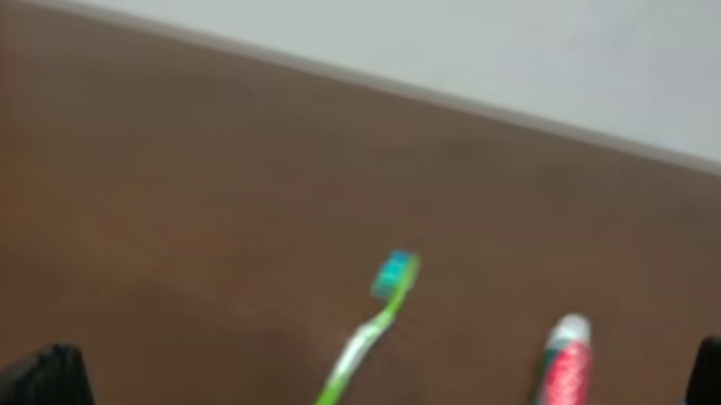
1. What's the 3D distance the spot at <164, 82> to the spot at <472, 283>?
The vector from the spot at <164, 82> to the spot at <472, 283> has a length of 351 mm.
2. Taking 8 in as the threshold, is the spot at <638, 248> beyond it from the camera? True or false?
True.
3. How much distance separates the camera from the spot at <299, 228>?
The spot at <299, 228> appears at a camera distance of 431 mm.
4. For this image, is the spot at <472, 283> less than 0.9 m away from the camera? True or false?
True.
